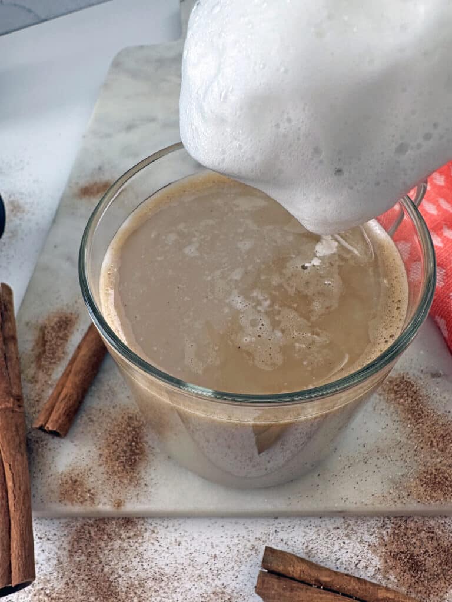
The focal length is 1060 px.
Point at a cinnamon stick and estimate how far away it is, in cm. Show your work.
Position in the image: (73, 385)
Opposite edges: (47, 432), (98, 333)
Span in pixels = sqrt((98 - 47)^2 + (432 - 333)^2) = 111 px
True span ≈ 3.2 cm
Distance from the camera = focal length * true span / span in pixels = 1060 * 3.2 / 111 = 30.6 cm
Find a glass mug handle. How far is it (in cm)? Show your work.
Position in the image: (414, 200)
Opposite edges: (388, 234), (426, 180)
Span in pixels = sqrt((426 - 388)^2 + (234 - 180)^2) = 66 px
True span ≈ 1.9 cm
Distance from the camera = focal length * true span / span in pixels = 1060 * 1.9 / 66 = 30.5 cm
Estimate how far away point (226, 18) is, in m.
0.21
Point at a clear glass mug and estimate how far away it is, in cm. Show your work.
Position in the image: (226, 415)
Opposite edges: (86, 232), (336, 434)
Span in pixels = sqrt((336 - 86)^2 + (434 - 232)^2) = 321 px
True span ≈ 8.2 cm
Distance from the camera = focal length * true span / span in pixels = 1060 * 8.2 / 321 = 27.1 cm
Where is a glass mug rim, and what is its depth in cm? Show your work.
Position in the image: (242, 397)
Opposite edges: (80, 284), (413, 334)
Span in pixels = sqrt((413 - 80)^2 + (334 - 284)^2) = 337 px
True span ≈ 8.1 cm
Distance from the camera = focal length * true span / span in pixels = 1060 * 8.1 / 337 = 25.5 cm
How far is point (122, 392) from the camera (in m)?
0.31
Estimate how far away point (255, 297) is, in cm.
27.8
